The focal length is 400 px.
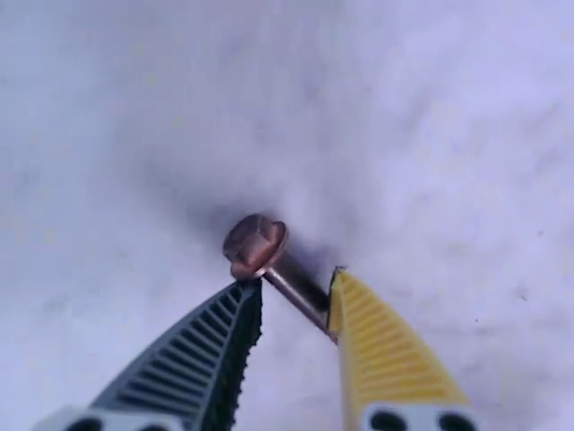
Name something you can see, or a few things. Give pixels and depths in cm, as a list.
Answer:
- copper bolt (268,261): 11.4 cm

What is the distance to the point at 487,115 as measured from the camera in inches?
4.51

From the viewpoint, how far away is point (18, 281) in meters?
0.128

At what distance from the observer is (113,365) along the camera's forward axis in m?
0.141

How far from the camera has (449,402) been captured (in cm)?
7.9

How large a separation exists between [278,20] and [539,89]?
7.4 cm

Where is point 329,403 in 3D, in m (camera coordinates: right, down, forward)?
(0.015, 0.070, 0.151)

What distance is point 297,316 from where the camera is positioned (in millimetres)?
137

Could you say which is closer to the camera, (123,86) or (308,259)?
(123,86)

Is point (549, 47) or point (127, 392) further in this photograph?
point (549, 47)

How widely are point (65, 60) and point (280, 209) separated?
0.070m

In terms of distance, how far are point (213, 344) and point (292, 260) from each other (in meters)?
0.041

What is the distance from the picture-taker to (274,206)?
12.3cm

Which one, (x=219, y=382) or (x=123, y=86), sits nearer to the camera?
(x=219, y=382)

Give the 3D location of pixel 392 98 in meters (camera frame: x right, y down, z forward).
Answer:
(0.029, -0.032, 0.112)

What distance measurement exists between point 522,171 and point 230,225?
0.089 metres

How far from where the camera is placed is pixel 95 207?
0.396ft

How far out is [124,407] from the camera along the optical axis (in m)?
0.076
